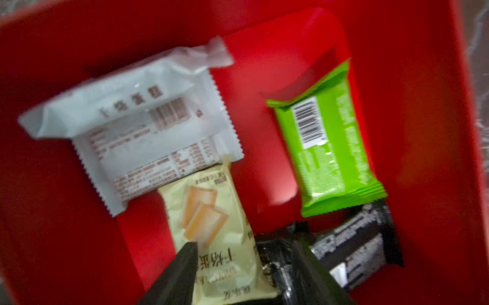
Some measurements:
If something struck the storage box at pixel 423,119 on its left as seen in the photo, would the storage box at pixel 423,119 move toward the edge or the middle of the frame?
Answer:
the edge
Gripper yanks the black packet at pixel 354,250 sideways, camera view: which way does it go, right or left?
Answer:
left
